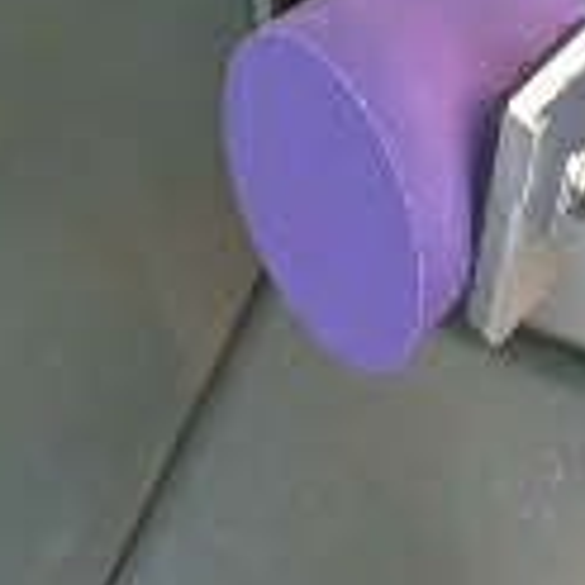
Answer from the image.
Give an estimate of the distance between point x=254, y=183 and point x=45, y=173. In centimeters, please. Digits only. 12
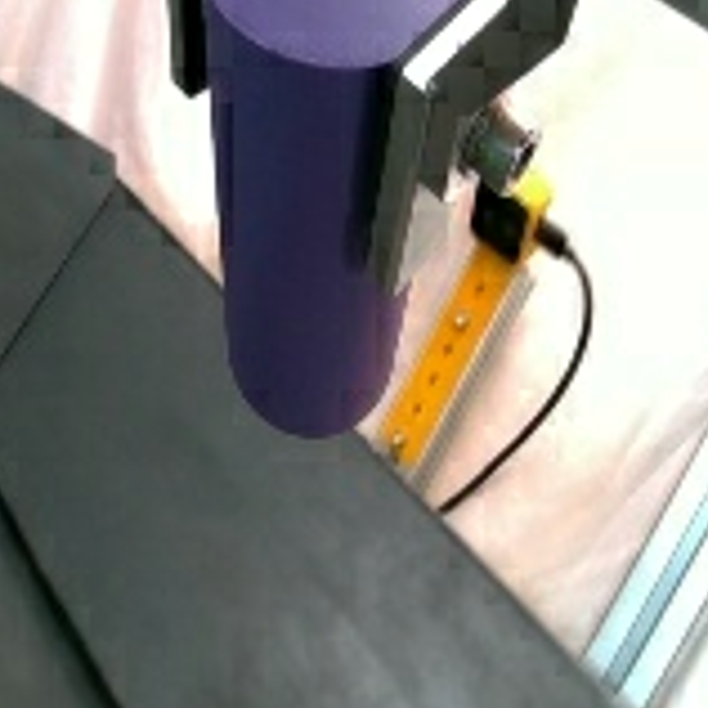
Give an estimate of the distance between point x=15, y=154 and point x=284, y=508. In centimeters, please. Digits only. 30
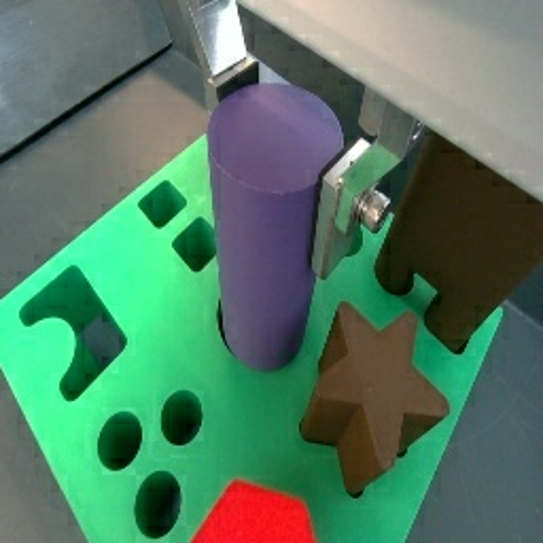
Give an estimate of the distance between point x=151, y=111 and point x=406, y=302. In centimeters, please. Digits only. 30
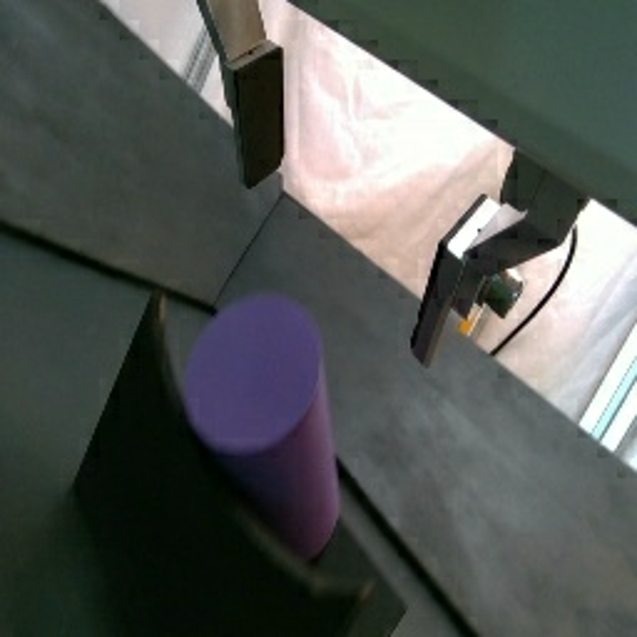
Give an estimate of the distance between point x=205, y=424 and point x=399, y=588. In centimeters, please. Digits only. 21
